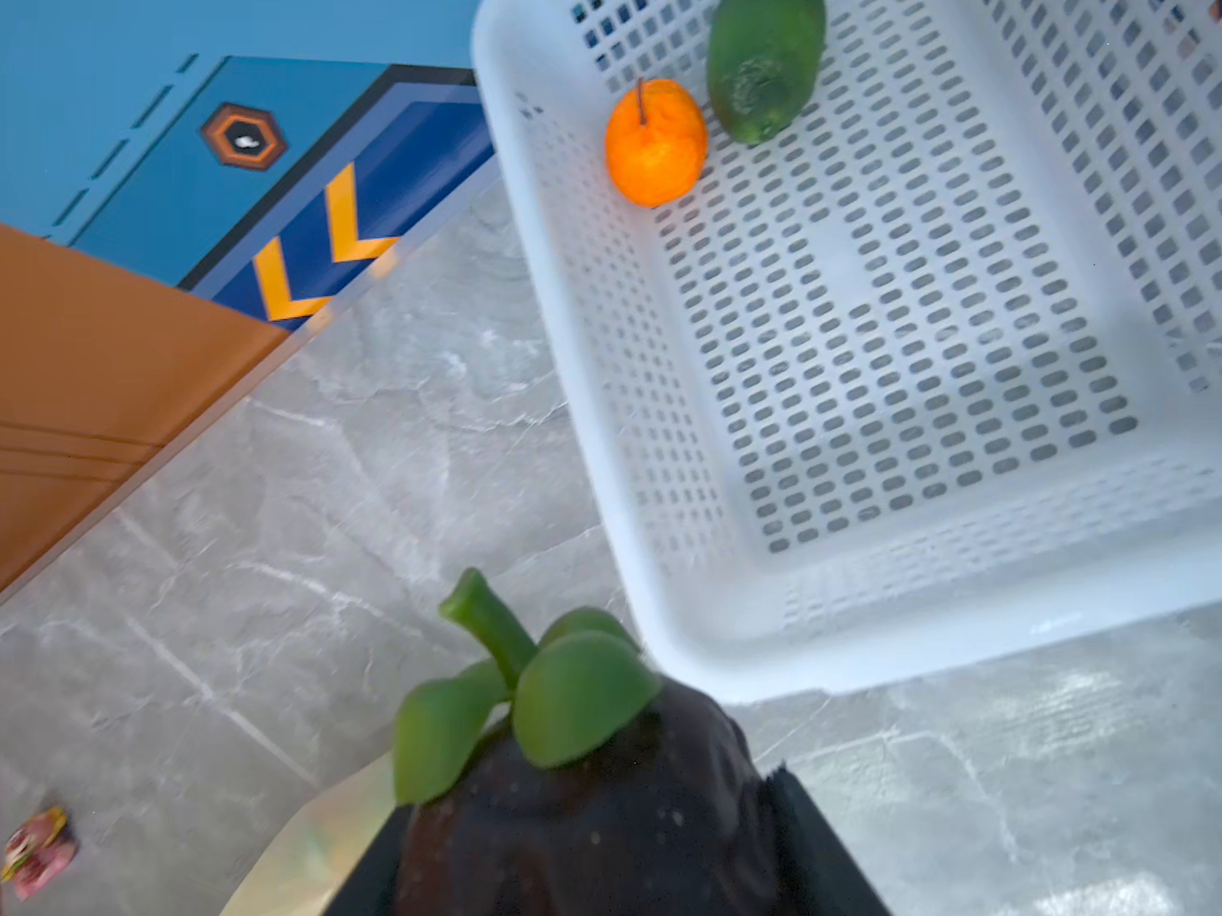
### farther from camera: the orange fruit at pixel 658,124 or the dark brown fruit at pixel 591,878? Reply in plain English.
As for the orange fruit at pixel 658,124 and the dark brown fruit at pixel 591,878, the farther away is the orange fruit.

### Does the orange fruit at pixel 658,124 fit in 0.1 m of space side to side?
Yes

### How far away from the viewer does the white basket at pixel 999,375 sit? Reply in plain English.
From the viewpoint of this photo, the white basket at pixel 999,375 is 0.272 m away.

